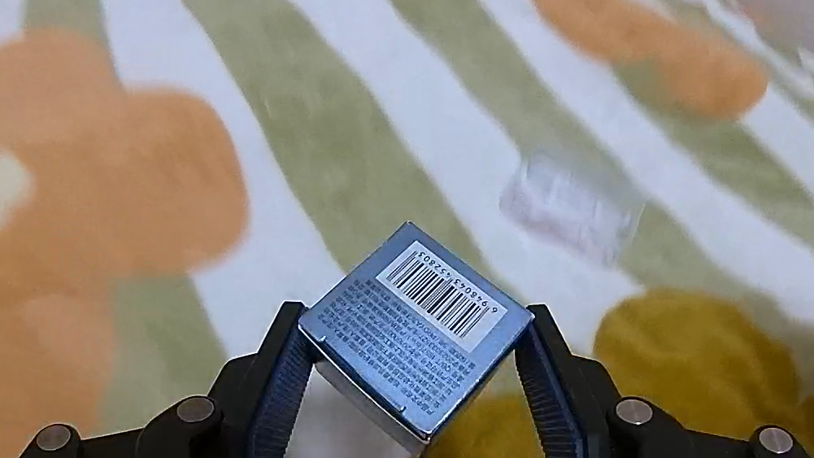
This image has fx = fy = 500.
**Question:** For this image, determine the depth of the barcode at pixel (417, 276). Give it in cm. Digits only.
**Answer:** 10.3

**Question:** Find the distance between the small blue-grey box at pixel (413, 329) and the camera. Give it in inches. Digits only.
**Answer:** 3.8

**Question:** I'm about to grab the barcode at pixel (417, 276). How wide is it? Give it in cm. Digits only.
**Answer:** 1.2

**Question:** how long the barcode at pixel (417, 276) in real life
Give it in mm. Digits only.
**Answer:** 24

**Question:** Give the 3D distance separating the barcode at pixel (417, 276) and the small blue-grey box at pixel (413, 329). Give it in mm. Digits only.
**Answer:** 12

